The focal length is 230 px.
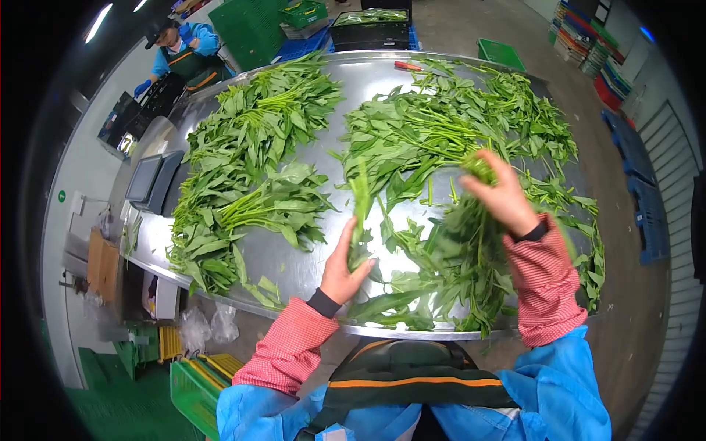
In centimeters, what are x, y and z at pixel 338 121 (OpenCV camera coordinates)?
(-9.9, -36.8, 70.4)

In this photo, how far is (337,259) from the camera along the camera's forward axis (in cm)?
35.5

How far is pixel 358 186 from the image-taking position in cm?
34.5

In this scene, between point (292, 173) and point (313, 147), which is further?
point (313, 147)

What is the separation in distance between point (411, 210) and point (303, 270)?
32.6 cm

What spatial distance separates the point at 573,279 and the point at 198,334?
2.245 m

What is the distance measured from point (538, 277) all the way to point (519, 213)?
0.091 m

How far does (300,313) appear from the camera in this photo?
323mm

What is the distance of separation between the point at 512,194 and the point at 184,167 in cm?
126.0

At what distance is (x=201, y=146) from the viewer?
665 millimetres

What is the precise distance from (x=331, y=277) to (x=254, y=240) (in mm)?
379

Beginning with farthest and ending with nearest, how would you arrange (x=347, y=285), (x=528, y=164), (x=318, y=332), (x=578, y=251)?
(x=528, y=164) > (x=578, y=251) > (x=347, y=285) > (x=318, y=332)

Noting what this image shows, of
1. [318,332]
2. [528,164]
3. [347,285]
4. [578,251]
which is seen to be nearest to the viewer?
[318,332]

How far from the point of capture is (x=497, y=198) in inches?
10.06

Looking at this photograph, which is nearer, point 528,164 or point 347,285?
point 347,285

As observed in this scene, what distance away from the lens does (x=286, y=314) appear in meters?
0.329

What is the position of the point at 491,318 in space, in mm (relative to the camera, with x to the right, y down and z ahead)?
(312, 225, 472)

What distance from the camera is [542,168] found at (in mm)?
579

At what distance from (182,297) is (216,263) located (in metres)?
1.452

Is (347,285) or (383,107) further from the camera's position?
(383,107)

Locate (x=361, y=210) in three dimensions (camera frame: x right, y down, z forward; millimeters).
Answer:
(-9, -30, 352)

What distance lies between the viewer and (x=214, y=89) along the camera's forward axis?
1.065m

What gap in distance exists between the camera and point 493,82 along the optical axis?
0.656 meters
